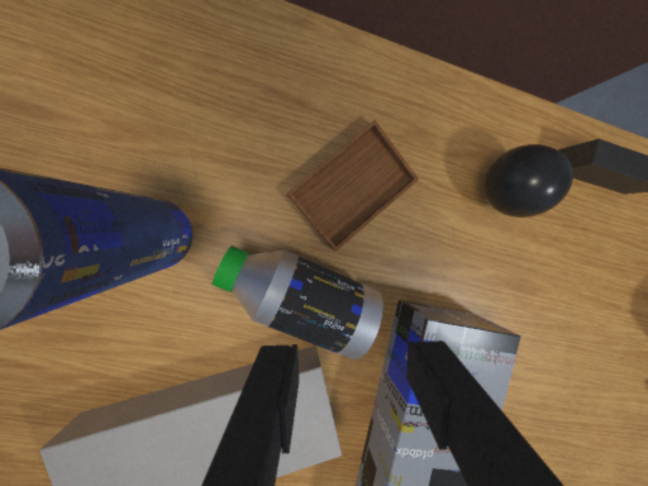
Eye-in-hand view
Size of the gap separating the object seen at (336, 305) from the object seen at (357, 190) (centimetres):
1.7 centimetres
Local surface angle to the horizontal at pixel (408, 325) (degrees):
90 degrees
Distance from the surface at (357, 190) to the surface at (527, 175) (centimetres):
12.0 centimetres
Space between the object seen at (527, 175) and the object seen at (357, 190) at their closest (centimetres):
5.4 centimetres
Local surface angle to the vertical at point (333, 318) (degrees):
86 degrees
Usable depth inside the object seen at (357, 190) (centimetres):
0.8 centimetres
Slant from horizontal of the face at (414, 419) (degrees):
0 degrees
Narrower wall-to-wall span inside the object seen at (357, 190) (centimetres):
5.4 centimetres
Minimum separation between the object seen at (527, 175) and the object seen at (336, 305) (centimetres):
11.8 centimetres
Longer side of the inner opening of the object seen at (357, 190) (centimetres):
8.5 centimetres
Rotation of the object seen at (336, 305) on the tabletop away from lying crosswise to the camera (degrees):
25 degrees
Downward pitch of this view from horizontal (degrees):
81 degrees
